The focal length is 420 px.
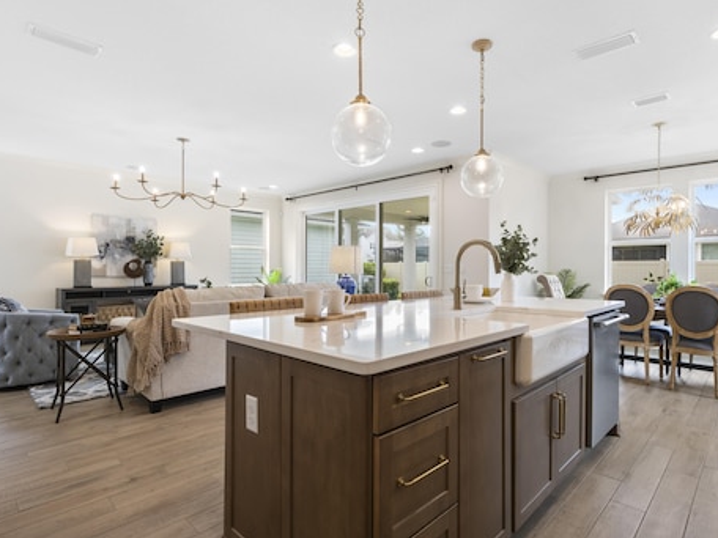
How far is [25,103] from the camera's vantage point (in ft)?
13.3

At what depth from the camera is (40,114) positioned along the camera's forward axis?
171 inches

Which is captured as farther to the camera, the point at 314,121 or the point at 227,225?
the point at 227,225

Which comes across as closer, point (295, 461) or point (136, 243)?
point (295, 461)

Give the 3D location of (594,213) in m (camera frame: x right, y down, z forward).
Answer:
(3.59, -0.85, 6.26)

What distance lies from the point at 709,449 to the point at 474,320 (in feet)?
6.81

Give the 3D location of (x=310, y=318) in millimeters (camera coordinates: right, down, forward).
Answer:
(-202, 215, 1853)

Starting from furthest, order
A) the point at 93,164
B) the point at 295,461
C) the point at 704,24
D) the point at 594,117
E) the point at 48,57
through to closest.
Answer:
1. the point at 93,164
2. the point at 594,117
3. the point at 48,57
4. the point at 704,24
5. the point at 295,461

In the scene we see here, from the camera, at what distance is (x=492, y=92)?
11.7ft

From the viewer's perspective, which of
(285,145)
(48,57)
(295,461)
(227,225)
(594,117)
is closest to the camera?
(295,461)

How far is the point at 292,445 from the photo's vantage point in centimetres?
136

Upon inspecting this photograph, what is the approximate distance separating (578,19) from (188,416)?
3814mm

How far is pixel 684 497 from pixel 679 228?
3.48 meters

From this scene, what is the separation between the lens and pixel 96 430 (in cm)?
309

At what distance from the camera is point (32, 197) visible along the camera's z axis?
617cm

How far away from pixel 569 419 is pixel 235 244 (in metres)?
7.17

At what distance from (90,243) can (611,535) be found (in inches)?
266

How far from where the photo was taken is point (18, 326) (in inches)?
162

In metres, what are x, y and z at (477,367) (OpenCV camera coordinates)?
(0.42, 0.34, 1.45)

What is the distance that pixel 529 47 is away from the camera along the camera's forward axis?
9.23ft

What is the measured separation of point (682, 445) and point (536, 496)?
1.61 meters

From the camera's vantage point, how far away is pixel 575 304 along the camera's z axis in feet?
8.95

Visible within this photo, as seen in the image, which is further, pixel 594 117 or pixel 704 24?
pixel 594 117
